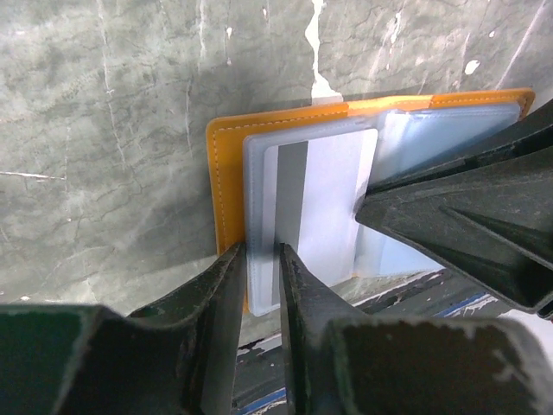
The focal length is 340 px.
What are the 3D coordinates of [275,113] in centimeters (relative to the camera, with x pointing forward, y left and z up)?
(12.5, 0.0, 3.6)

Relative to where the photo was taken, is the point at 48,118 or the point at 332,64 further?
the point at 332,64

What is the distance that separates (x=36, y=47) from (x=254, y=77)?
0.06 metres

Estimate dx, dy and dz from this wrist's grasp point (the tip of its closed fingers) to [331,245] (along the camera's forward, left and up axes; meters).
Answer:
(0.013, -0.025, 0.002)

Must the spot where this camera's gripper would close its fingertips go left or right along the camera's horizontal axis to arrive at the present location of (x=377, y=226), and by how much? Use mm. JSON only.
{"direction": "right", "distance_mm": 44}

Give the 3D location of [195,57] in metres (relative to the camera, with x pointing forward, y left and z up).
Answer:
(0.108, 0.026, 0.049)

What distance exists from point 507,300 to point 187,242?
0.443ft

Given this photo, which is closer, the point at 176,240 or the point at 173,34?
the point at 173,34

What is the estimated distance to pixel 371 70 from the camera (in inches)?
5.39

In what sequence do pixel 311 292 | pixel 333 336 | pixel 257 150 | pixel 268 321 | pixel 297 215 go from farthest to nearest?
pixel 268 321, pixel 297 215, pixel 257 150, pixel 311 292, pixel 333 336

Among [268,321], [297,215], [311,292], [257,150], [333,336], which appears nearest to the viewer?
[333,336]

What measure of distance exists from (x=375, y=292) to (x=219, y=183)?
0.469ft

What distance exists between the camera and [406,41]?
0.448 ft

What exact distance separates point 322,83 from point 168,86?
58 mm

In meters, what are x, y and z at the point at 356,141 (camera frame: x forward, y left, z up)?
(0.137, -0.033, 0.028)

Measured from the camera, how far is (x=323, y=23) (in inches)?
4.70

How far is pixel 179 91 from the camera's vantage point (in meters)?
0.11

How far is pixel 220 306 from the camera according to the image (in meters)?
0.08

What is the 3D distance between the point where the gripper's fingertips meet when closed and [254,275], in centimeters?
1.6

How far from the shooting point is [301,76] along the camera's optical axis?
126 mm

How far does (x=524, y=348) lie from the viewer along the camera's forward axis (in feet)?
0.11

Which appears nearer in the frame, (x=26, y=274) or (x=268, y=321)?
(x=26, y=274)

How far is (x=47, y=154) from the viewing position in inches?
4.12

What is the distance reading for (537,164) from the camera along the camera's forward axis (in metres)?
0.12

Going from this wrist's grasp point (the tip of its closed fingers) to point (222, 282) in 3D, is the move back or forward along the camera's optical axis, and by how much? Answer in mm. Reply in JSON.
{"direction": "back", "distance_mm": 53}

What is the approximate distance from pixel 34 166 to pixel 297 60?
9.4 cm

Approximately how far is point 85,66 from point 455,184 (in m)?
0.13
